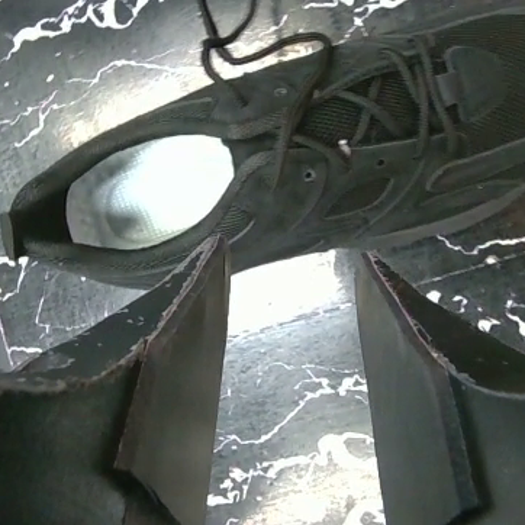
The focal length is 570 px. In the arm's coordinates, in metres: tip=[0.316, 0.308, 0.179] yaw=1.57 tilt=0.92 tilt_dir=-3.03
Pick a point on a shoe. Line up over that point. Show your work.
Shoe: pixel (398, 138)
Going straight down, the gripper lands at: (324, 242)
Gap right in the image ≈ 0.032 m
Gap up in the image ≈ 0.042 m
Image right, in the arm's axes = (cos(yaw), sin(yaw)) = (cos(1.57), sin(1.57)) = (0.001, 1.000)
Image up, in the arm's axes = (-sin(yaw), cos(yaw)) = (-1.000, 0.001)
Move = gap right × image right + gap up × image up = 0.032 × (0.001, 1.000) + 0.042 × (-1.000, 0.001) = (-0.042, 0.032) m
New position = tip + move = (0.316, 0.308) + (-0.042, 0.032) = (0.274, 0.340) m
Length of the move = √((-0.042)² + 0.032²) = 0.053 m
Lined up to begin with (within 0.02 m)? 0.053 ≥ 0.02, so no
